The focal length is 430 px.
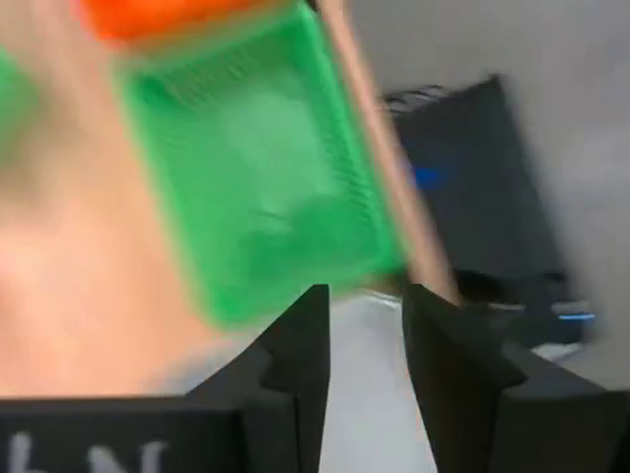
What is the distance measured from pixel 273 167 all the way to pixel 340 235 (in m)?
0.06

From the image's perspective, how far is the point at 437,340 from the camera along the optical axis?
0.08 meters

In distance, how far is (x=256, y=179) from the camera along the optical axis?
28.0 cm

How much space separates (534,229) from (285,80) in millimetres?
557

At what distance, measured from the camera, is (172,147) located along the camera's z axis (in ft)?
0.83

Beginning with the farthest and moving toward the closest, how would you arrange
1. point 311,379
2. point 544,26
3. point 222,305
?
point 544,26, point 222,305, point 311,379

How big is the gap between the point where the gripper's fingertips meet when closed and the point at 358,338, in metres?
0.19

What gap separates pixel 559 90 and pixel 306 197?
3.410 ft

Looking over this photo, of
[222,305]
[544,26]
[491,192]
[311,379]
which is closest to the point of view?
[311,379]

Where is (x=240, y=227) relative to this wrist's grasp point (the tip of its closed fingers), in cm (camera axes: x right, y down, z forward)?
(-6.3, -2.4, 17.2)

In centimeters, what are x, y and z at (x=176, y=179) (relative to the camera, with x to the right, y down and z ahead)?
(-8.0, -3.3, 24.9)

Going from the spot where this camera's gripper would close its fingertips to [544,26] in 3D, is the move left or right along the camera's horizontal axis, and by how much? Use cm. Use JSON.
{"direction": "right", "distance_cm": 55.4}

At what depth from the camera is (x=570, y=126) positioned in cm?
105.0

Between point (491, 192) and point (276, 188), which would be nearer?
point (276, 188)

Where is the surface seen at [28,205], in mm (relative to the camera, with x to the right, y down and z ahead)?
(-188, -20, 283)

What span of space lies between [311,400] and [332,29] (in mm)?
233

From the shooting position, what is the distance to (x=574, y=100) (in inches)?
41.12

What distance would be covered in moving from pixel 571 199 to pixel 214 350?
1.08 meters

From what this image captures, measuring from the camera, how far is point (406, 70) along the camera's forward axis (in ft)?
3.36

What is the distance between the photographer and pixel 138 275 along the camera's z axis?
28.7cm

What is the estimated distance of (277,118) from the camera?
0.28 meters

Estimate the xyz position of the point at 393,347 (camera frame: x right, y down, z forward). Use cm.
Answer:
(5.4, 7.6, 29.0)

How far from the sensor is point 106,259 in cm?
28.6

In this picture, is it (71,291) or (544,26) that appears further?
(544,26)

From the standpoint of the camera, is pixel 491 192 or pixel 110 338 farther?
pixel 491 192

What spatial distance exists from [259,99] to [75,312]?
186mm

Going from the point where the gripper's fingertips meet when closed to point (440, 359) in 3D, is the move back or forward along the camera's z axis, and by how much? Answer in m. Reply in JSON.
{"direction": "back", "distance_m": 0.026}
